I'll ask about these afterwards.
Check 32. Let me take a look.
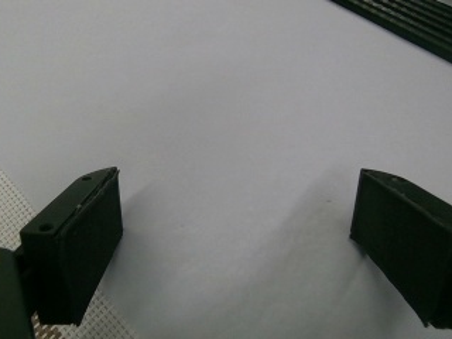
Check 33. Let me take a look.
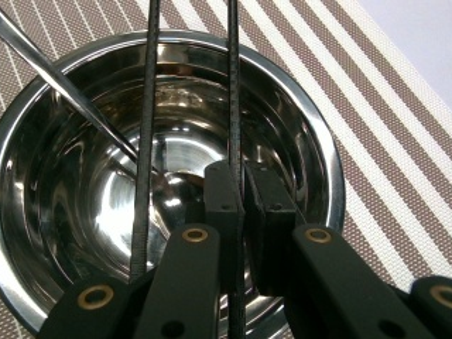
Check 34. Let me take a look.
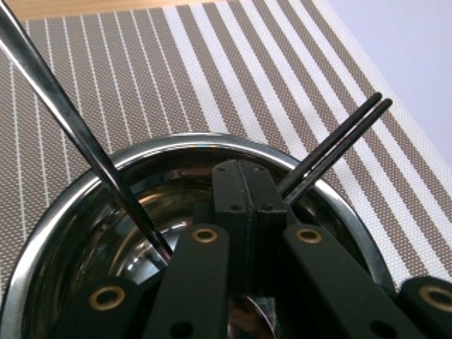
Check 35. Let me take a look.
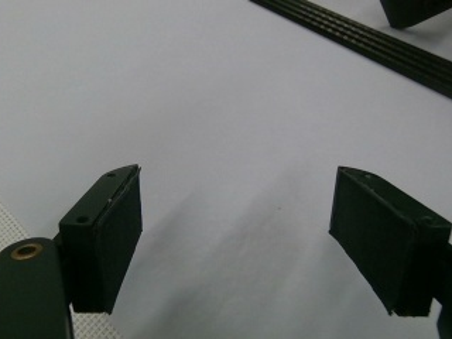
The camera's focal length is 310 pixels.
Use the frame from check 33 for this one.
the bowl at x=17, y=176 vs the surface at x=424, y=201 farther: the surface at x=424, y=201
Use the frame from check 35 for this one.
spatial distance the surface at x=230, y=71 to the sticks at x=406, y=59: 9 centimetres
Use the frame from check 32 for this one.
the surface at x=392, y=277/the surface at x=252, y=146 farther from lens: the surface at x=252, y=146
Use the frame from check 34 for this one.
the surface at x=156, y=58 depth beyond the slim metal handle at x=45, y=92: 11 centimetres
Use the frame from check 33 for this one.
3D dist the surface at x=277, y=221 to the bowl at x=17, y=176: 10 centimetres
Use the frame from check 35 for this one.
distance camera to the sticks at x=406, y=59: 17 centimetres
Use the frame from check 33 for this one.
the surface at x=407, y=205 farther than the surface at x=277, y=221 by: 10 centimetres
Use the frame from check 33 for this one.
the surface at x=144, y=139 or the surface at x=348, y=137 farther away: the surface at x=348, y=137
